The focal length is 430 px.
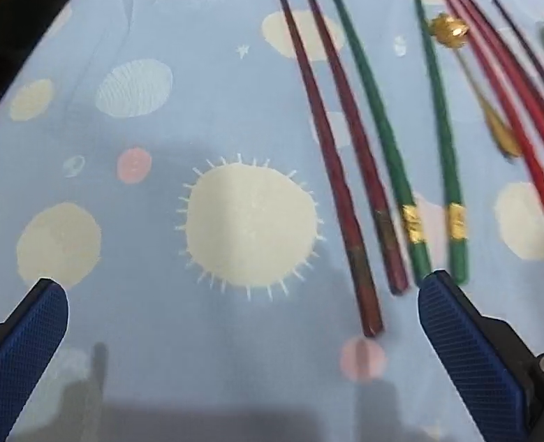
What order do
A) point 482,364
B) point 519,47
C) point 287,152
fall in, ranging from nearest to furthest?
point 482,364, point 287,152, point 519,47

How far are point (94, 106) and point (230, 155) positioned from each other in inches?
3.48

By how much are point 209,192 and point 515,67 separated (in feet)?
0.728

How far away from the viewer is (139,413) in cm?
15.6

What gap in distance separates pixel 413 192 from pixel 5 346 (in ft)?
0.607

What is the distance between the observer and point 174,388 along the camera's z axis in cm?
16.1

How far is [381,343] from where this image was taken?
17.3cm

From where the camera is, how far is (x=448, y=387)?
0.534ft

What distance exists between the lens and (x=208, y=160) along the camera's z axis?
8.31 inches

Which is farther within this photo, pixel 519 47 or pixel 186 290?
pixel 519 47

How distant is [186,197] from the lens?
0.201m

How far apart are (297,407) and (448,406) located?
63 mm

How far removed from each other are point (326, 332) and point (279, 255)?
0.040 m

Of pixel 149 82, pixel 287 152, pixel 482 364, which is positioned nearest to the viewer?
pixel 482 364

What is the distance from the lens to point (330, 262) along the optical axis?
18.8 centimetres

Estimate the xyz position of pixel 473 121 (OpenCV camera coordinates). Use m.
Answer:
(0.118, -0.054, 0.227)

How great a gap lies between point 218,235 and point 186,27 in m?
0.151

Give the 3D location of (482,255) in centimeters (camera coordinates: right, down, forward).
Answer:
(10.1, 2.0, 19.0)

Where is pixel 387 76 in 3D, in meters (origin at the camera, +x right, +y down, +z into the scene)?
(0.070, -0.084, 0.241)

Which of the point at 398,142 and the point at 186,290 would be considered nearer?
the point at 186,290

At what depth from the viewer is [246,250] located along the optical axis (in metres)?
0.190

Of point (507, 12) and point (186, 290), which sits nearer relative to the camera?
point (186, 290)

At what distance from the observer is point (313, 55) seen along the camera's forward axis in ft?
0.810
